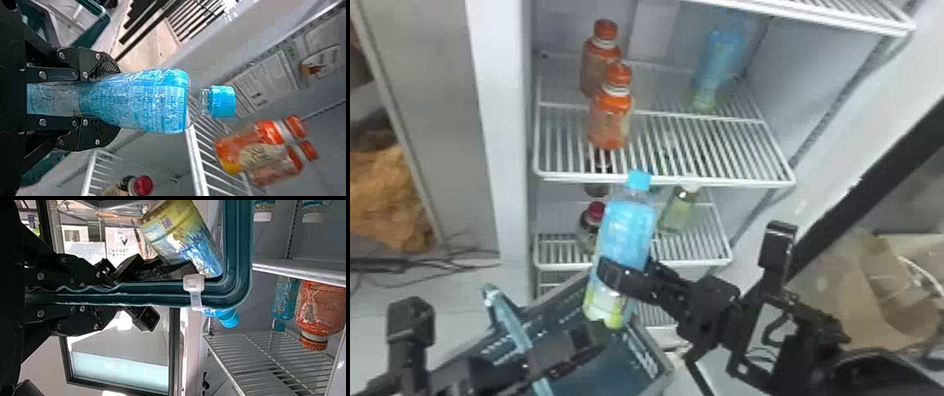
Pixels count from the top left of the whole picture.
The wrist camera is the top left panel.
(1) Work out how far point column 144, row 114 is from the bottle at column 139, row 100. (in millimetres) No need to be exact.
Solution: They're about 12mm apart.
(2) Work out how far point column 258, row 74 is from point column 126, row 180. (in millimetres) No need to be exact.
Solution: They're about 333mm apart.
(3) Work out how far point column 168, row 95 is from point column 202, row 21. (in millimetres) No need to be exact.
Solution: They're about 3797mm apart.
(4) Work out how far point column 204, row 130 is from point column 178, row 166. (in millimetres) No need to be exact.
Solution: They're about 308mm apart.
